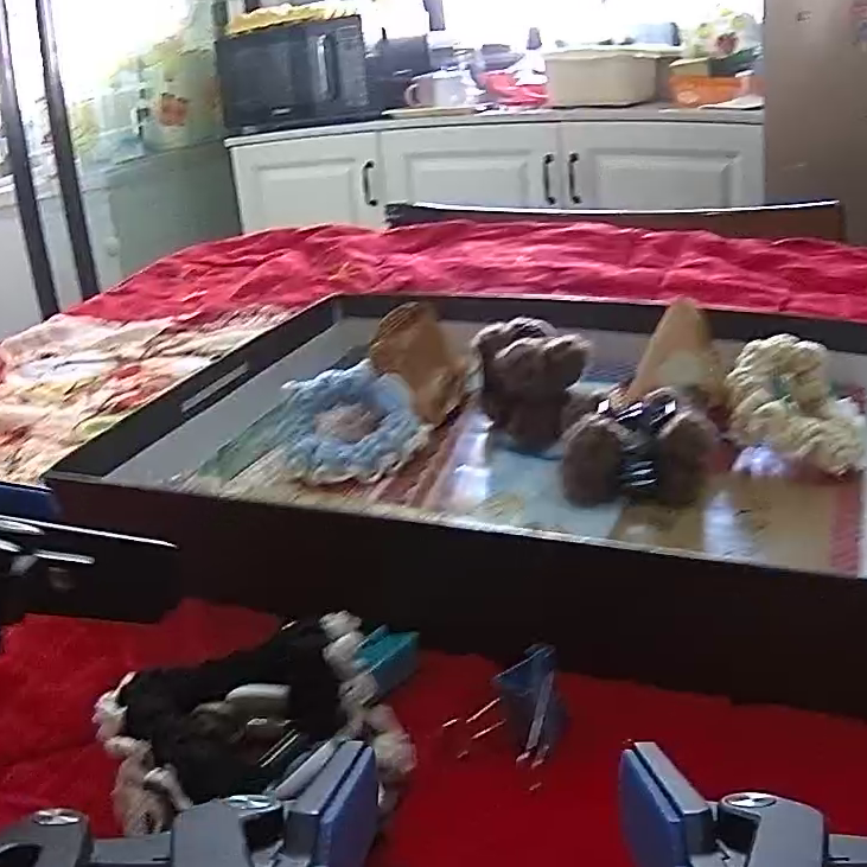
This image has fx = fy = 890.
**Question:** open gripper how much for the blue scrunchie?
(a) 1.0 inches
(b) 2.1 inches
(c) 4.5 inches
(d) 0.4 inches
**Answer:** (b)

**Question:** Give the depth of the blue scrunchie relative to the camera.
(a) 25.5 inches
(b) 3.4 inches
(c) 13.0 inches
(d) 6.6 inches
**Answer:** (c)

